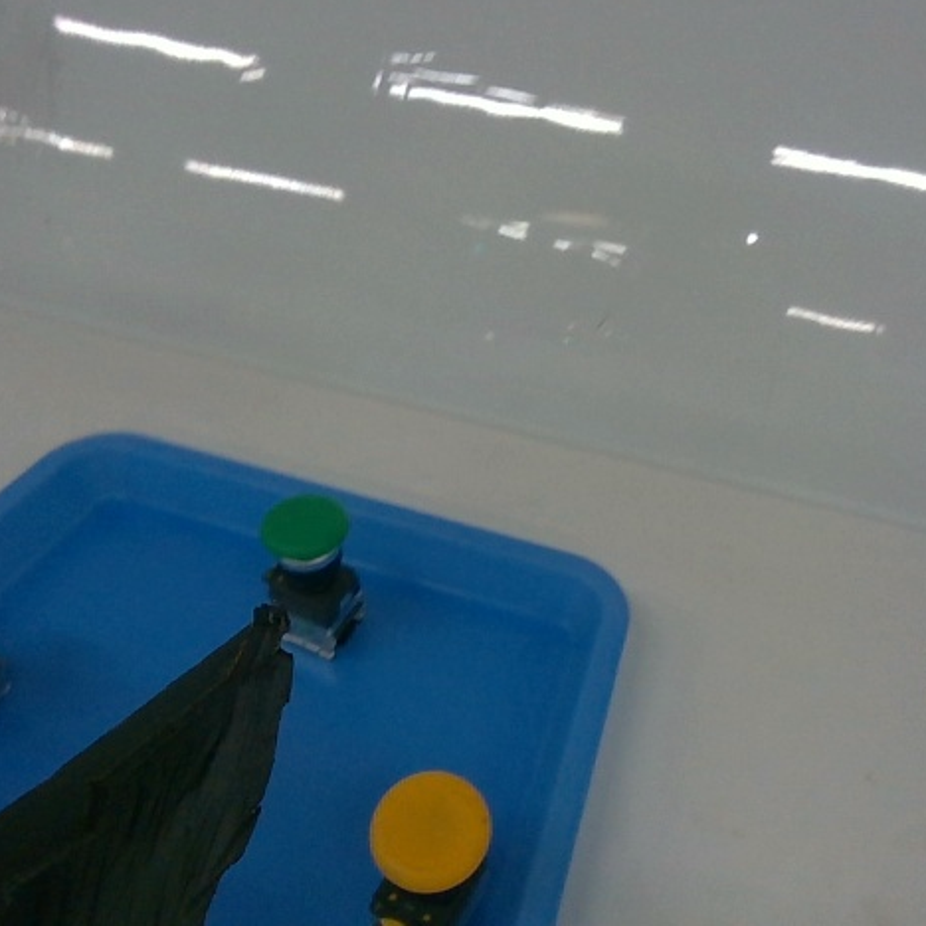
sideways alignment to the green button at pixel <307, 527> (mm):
left 112
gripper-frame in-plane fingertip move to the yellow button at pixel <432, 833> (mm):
left 44; down 157
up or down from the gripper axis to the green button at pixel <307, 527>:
down
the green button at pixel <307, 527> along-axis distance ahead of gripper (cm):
21
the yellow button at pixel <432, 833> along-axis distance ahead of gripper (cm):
9
